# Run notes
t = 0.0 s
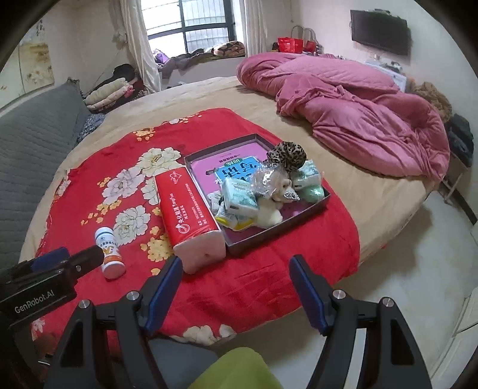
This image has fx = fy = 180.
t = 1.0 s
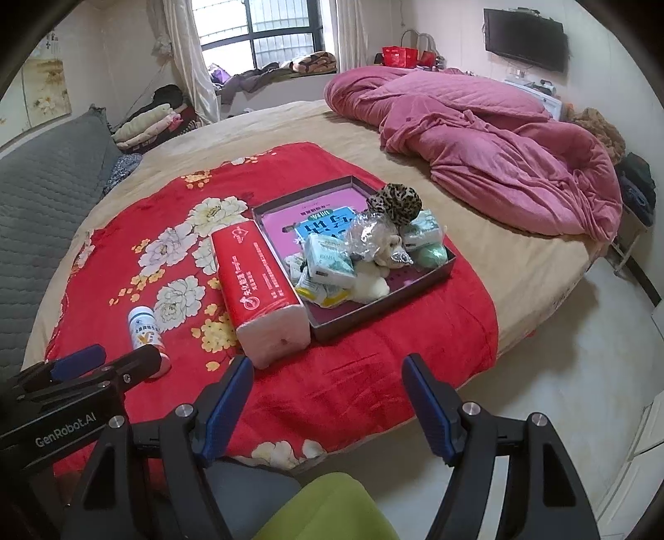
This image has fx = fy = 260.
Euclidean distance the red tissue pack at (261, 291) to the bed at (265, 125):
120.1 centimetres.
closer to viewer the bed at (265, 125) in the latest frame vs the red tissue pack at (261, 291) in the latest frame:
The red tissue pack.
